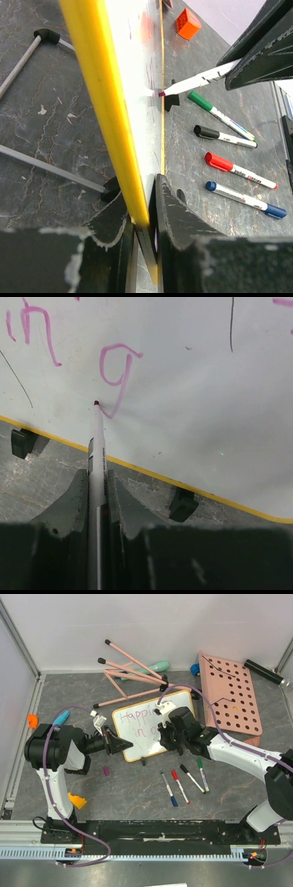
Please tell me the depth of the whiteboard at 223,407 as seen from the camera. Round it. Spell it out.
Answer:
Sixteen centimetres.
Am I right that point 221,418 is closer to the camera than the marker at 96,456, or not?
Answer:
No.
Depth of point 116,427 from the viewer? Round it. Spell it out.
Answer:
Nineteen centimetres.
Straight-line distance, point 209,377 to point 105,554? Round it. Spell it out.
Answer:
Ten centimetres.
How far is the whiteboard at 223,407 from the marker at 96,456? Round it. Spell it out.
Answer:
Eight centimetres.
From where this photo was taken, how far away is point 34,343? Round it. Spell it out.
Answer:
Fifteen centimetres.
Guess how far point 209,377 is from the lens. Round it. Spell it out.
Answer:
Fourteen centimetres.
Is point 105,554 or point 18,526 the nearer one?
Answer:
Point 18,526.
